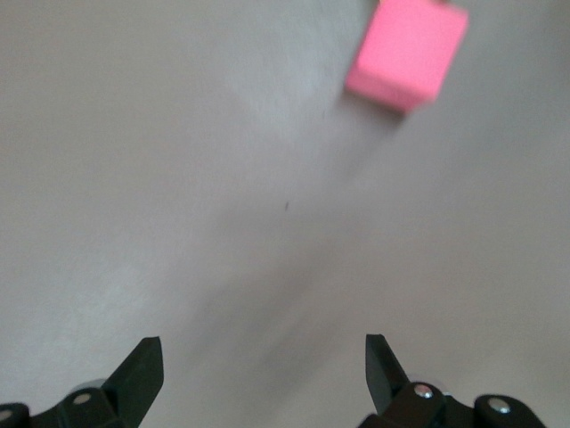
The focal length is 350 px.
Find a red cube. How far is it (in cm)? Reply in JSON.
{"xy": [408, 53], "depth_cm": 24.2}
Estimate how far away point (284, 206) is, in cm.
31.5
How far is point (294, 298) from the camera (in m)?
0.328
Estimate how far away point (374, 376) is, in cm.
13.4
